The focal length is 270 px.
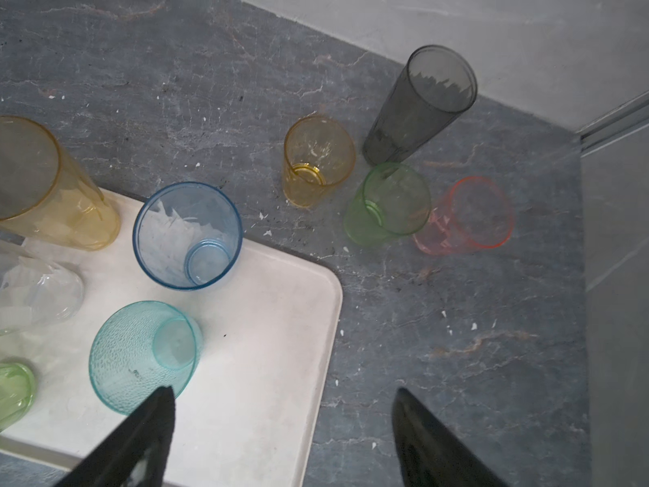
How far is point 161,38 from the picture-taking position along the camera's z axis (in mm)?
387

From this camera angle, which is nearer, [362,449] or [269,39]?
[362,449]

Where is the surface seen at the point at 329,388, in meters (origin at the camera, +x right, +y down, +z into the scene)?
(0.005, 0.169, 0.344)

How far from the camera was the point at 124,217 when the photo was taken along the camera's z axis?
0.313m

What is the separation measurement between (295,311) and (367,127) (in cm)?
29.6

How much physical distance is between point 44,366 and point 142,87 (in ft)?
1.169

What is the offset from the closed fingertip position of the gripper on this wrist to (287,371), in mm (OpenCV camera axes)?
(-33, 95, 236)

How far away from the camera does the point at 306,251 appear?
37.6 cm

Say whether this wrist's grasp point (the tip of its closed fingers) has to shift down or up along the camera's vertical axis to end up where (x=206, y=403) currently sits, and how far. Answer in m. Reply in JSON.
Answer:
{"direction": "down", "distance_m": 0.121}

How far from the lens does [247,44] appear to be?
42.6 centimetres

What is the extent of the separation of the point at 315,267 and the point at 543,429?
0.371m

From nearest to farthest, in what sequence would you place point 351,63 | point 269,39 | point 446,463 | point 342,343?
point 446,463 < point 342,343 < point 269,39 < point 351,63

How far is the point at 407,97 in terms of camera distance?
1.037 feet

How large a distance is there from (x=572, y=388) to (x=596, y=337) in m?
0.129

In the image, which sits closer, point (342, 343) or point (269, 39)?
point (342, 343)

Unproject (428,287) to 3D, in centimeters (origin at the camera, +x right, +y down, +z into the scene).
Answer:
(14.5, 5.9, 41.6)

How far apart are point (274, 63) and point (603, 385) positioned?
0.699 metres

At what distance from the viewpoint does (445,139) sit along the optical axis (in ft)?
1.609

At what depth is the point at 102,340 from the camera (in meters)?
0.197

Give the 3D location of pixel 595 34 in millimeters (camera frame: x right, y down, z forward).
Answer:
(384, -280, 456)

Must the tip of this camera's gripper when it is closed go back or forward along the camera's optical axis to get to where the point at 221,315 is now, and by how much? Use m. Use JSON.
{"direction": "forward", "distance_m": 0.228}

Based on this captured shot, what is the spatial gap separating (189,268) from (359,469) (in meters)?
0.305

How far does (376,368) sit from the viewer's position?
36.7 cm

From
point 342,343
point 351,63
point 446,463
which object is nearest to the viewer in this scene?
point 446,463

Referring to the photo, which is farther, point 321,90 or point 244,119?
point 321,90

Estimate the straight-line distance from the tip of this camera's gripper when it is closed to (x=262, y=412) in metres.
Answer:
0.263

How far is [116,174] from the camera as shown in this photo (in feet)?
1.070
